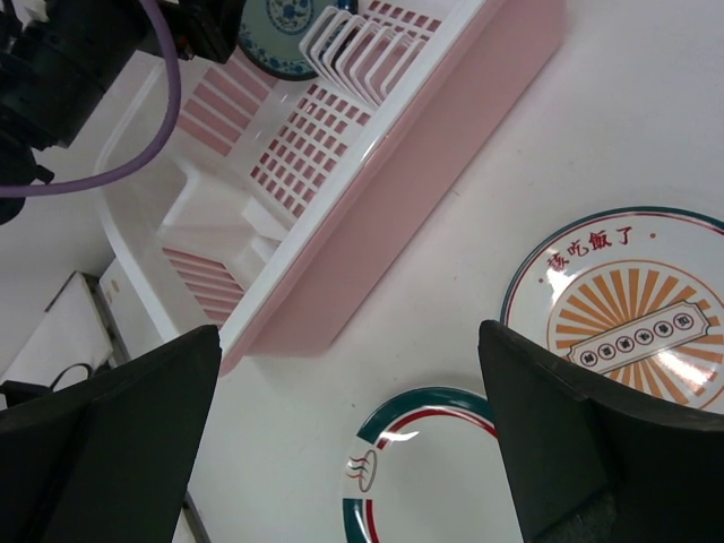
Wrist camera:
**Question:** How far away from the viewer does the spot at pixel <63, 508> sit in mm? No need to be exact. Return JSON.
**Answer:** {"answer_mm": 72}

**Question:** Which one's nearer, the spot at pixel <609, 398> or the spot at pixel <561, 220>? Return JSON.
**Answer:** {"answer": "spot at pixel <609, 398>"}

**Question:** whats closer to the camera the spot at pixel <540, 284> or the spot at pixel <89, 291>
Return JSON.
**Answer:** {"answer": "spot at pixel <540, 284>"}

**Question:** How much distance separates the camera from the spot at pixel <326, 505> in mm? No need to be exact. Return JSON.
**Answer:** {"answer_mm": 396}

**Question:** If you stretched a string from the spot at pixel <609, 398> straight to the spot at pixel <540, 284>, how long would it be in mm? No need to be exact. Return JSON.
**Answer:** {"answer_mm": 283}

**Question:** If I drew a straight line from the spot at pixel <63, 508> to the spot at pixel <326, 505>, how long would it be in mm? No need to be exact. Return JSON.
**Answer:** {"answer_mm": 365}

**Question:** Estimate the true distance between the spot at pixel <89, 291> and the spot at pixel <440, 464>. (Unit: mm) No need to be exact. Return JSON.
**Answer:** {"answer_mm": 615}

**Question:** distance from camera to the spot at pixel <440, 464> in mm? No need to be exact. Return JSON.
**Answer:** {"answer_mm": 350}

